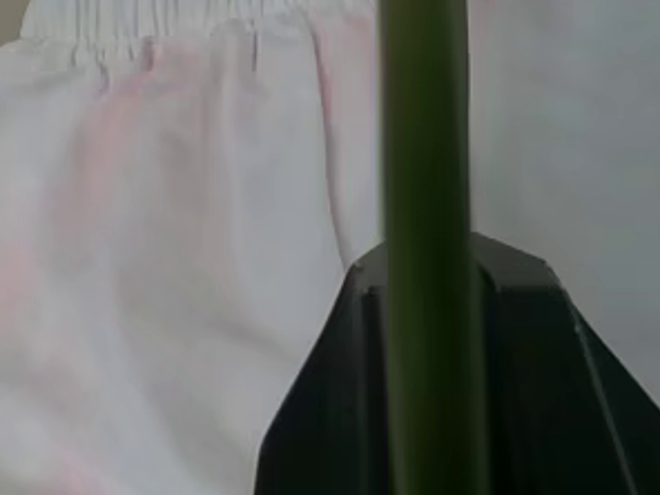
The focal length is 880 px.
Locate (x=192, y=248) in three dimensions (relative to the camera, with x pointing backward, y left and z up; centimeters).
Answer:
(-19.9, 3.1, 0.0)

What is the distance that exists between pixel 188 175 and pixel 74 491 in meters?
0.07

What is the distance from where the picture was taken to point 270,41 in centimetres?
20.4

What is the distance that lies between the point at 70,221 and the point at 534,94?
11.3 centimetres

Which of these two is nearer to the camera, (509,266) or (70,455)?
(509,266)

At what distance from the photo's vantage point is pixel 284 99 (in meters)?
0.20

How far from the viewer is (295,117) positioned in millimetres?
197

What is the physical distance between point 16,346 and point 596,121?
14.3 cm

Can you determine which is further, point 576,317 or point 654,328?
point 654,328

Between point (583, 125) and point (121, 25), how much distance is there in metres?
0.12

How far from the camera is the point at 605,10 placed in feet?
0.56

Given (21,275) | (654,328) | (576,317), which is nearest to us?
(576,317)

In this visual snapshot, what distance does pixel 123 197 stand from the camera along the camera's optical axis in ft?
0.69

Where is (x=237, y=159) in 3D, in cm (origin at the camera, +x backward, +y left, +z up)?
(-20.0, 2.1, 2.0)

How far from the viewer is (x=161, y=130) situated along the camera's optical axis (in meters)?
0.21

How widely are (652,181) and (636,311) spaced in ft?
0.08

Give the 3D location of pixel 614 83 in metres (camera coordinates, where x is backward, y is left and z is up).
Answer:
(-0.169, -0.055, 0.032)

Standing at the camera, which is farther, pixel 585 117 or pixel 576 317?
pixel 585 117

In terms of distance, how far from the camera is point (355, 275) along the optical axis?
3.25 inches

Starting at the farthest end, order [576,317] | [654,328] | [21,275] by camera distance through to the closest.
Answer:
[21,275]
[654,328]
[576,317]

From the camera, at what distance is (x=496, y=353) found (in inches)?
2.81

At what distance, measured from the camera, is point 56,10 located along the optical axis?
0.742 feet

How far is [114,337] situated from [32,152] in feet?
0.18
